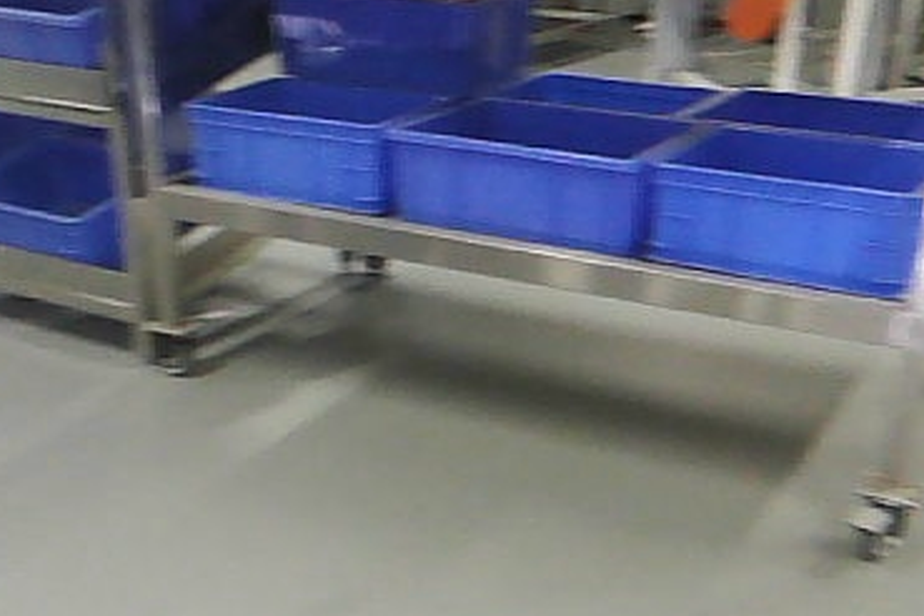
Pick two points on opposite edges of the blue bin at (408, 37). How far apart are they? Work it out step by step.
Physical span ≈ 54.0 cm
Opposite edges: (277, 31), (530, 43)
Span in the image = √((530 - 277)² + (43 - 31)²) = 253 px
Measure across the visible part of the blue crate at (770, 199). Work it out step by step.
Physical span ≈ 41.8 cm
Opposite edges: (653, 181), (920, 224)
Span in the image = √((920 - 653)² + (224 - 181)²) = 270 px
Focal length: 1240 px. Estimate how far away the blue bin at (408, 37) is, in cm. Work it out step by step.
Distance from the camera = focal length · physical span / span in the image = 1240 · 54.0 / 253 = 264.7 cm
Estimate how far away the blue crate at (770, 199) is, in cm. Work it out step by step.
Distance from the camera = focal length · physical span / span in the image = 1240 · 41.8 / 270 = 192.0 cm
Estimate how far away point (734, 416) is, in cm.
242.7
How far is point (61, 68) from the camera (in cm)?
211.5
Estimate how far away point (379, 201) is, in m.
2.28
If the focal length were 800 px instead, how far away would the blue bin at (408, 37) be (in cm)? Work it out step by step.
Distance from the camera = focal length · physical span / span in the image = 800 · 54.0 / 253 = 170.8 cm
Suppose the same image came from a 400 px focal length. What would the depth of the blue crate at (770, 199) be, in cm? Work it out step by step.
Distance from the camera = focal length · physical span / span in the image = 400 · 41.8 / 270 = 61.9 cm
